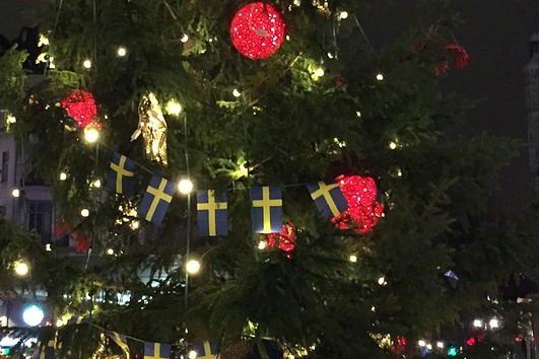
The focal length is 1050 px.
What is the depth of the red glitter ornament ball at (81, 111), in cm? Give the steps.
Edges: (71, 92), (91, 124)
True size ≈ 29.8 cm
Size in pixels = √((91 − 71)² + (124 − 92)²) = 38 px
Distance from the camera = focal length × true size ÷ size in pixels = 1050 × 29.8 ÷ 38 = 823.4 cm
